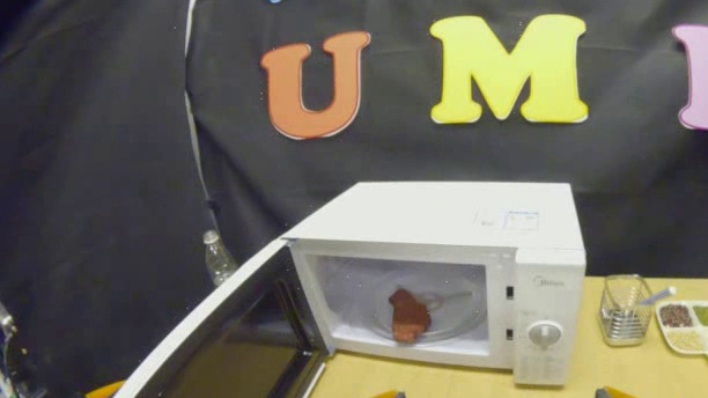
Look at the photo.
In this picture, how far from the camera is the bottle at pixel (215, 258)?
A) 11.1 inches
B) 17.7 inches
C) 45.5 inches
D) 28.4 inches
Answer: D) 28.4 inches
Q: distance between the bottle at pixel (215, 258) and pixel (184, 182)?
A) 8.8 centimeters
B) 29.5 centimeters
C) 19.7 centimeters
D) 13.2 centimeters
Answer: B) 29.5 centimeters
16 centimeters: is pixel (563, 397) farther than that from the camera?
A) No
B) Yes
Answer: B) Yes
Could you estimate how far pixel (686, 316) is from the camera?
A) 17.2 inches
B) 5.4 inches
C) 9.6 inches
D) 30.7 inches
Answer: A) 17.2 inches
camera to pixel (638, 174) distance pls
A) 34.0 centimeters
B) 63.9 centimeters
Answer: B) 63.9 centimeters
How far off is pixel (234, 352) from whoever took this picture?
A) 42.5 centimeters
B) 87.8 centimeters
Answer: A) 42.5 centimeters
